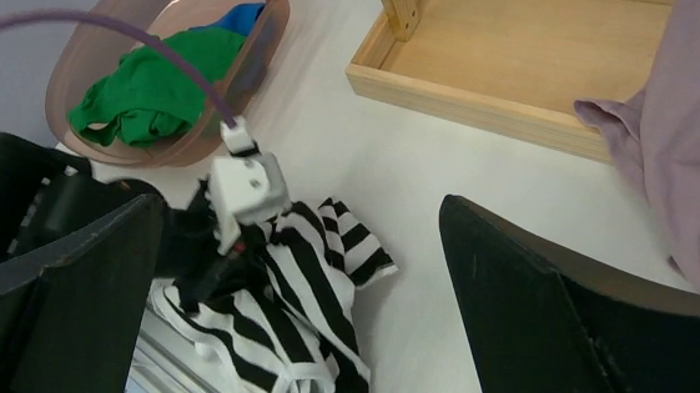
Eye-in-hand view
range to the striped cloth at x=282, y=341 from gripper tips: 32.0 cm
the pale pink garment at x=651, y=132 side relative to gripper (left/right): Right
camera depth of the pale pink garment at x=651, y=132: 41.9 cm
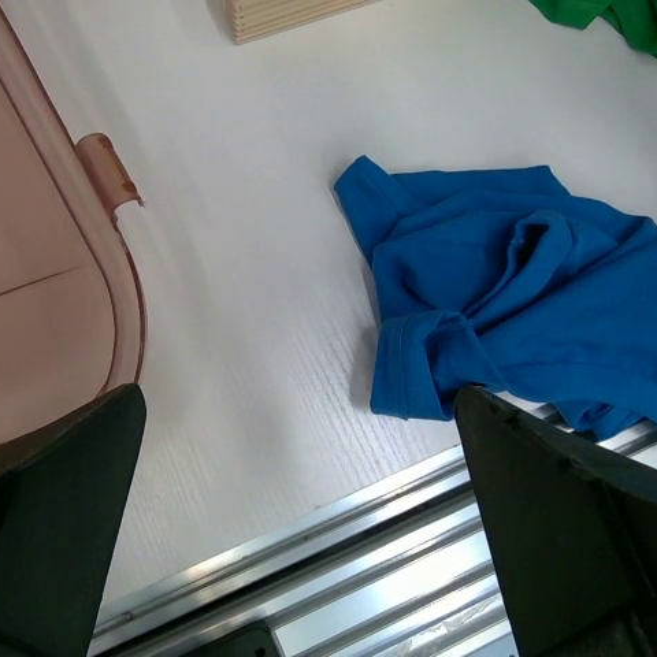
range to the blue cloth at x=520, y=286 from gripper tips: 22.6 cm
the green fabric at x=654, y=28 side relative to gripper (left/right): Right
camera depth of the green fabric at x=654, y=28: 40.6 cm
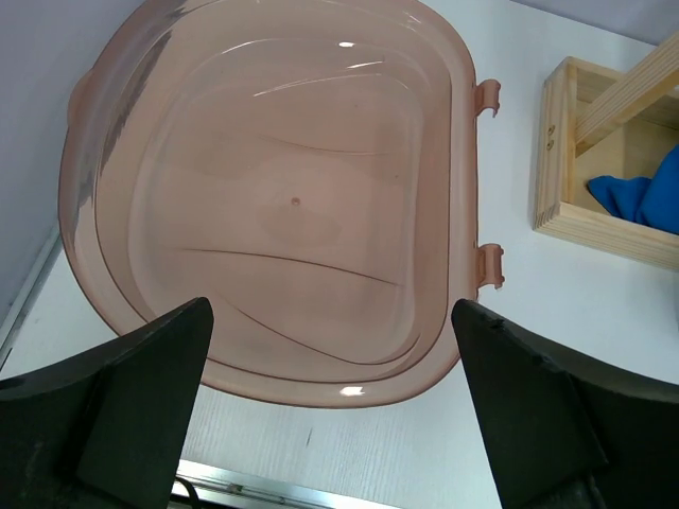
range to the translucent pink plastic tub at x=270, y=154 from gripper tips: 36.3 cm
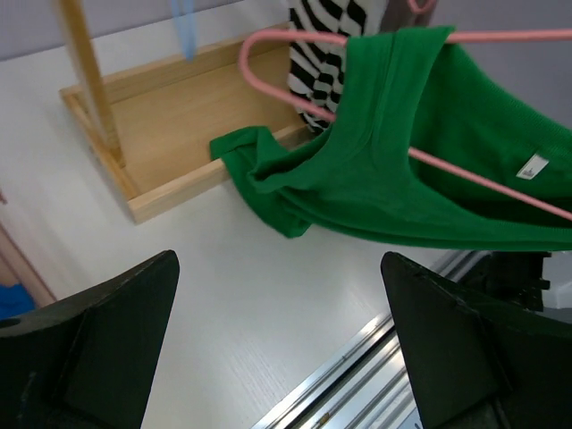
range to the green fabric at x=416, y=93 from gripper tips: 12.1 cm
